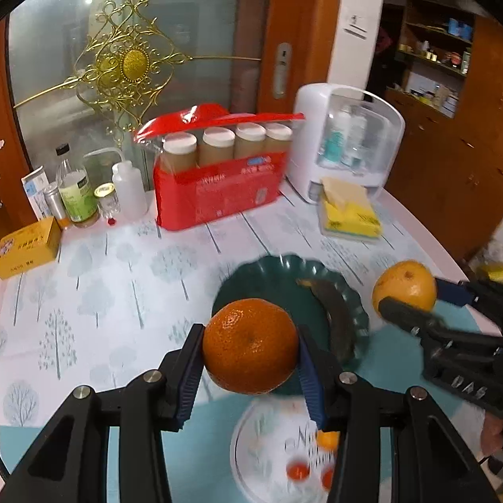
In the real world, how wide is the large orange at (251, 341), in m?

0.043 m, roughly.

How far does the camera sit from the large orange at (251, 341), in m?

Maybe 0.099 m.

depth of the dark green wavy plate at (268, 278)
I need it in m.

0.407 m, roughly.

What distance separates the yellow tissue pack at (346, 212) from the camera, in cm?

Maybe 47.2 cm.

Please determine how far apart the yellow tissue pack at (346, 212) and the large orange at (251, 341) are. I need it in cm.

My estimate is 45.2 cm.

